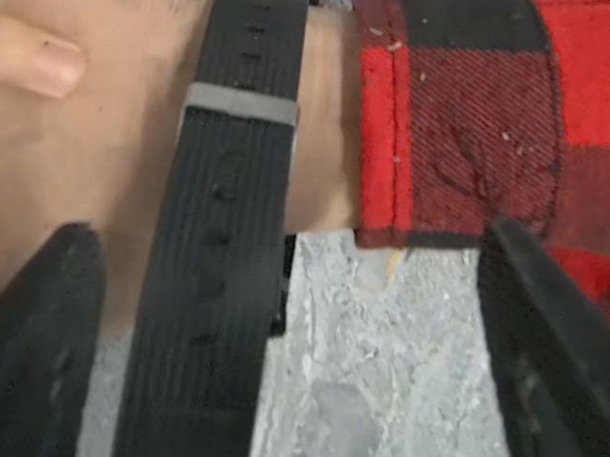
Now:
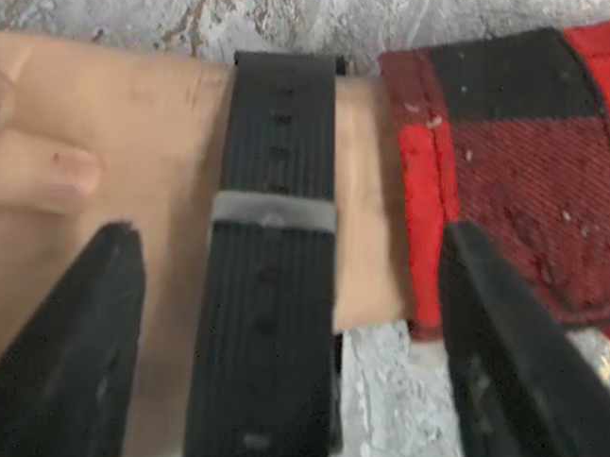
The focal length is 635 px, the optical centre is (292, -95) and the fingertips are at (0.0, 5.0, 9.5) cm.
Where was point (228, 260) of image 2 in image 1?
[196, 143]
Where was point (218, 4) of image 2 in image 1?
out of view
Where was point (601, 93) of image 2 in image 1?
[548, 33]
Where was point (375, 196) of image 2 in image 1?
[334, 108]
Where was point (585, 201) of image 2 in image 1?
[524, 125]
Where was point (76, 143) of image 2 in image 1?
[64, 36]
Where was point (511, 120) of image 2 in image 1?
[464, 49]
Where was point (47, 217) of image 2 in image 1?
[33, 99]
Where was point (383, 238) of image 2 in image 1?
[339, 146]
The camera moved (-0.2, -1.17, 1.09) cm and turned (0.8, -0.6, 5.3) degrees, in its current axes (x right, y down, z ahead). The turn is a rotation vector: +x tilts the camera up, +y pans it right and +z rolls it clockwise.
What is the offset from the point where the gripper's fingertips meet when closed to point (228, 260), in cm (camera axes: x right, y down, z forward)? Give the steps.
Match in image 1: (196, 143)
Lens distortion: small
Corrected for the turn = (196, 143) rotated by (-0.8, 0.6, -5.3) degrees = (225, 160)
Disparity in y = 160 - 260 = -100 px
Pixels from centre = 160 - (-95) = 255 px
Depth = (focal length * move down - pixels from centre * move ahead) / disparity = (635 * (-1.17) - 255 * 1.09) / (-100) = (-742.95 - 277.95) / (-100) = -1020.9 / (-100) = 10.2 cm
Right of the camera: about -1.0 cm
Down from the camera: about 5.4 cm
Offset = (right, down, depth) - fingertips = (-1.0, 5.4, 10.2) - (0.0, 5.0, 9.5) = (-1.0, 0.4, 0.7) cm
Between the fingers? yes
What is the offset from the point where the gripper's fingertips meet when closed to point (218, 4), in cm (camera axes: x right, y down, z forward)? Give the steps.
Match in image 1: out of view, so can't triangulate
Depth by eye: about 18.4 cm
Right of the camera: about -2.1 cm
Down from the camera: about 2.7 cm
Offset = (right, down, depth) - fingertips = (-2.1, 2.7, 18.4) - (0.0, 5.0, 9.5) = (-2.1, -2.3, 8.9) cm
Between the fingers? no
